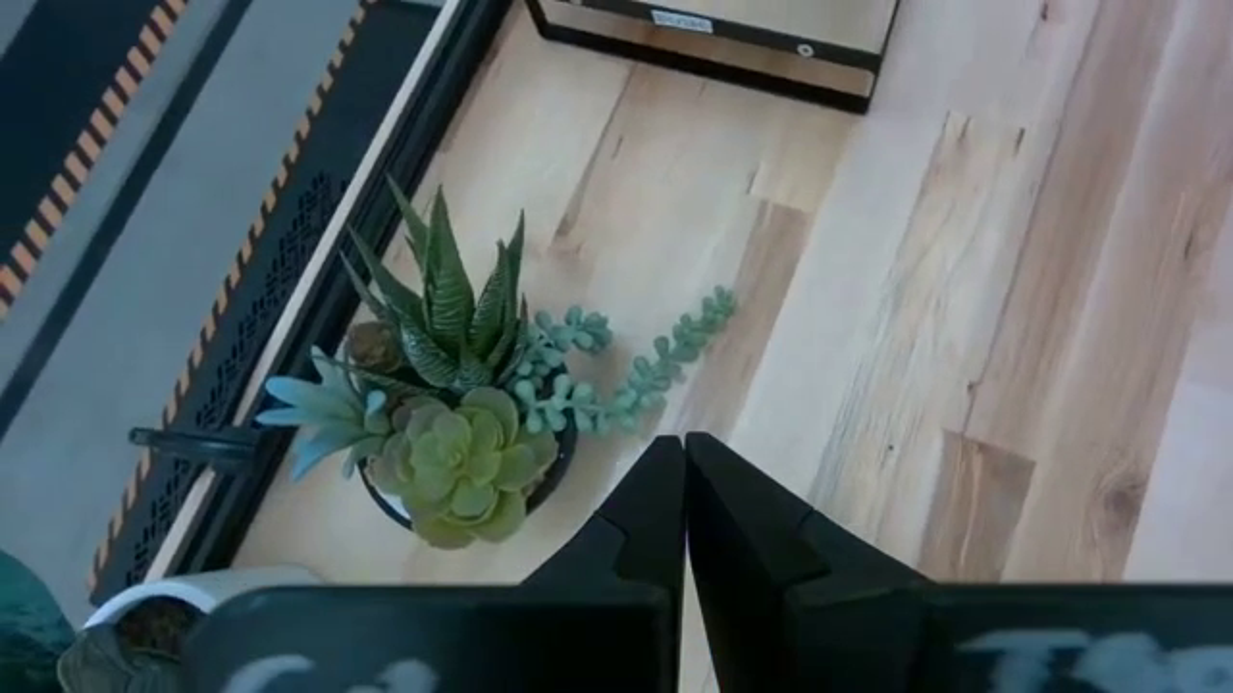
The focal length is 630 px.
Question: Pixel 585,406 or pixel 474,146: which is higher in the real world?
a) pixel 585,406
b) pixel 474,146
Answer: a

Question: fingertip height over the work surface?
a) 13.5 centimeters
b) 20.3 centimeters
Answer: b

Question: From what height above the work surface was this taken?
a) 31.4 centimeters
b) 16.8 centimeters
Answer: a

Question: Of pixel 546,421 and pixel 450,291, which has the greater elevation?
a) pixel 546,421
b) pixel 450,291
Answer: b

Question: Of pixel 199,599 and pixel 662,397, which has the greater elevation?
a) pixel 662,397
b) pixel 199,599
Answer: b

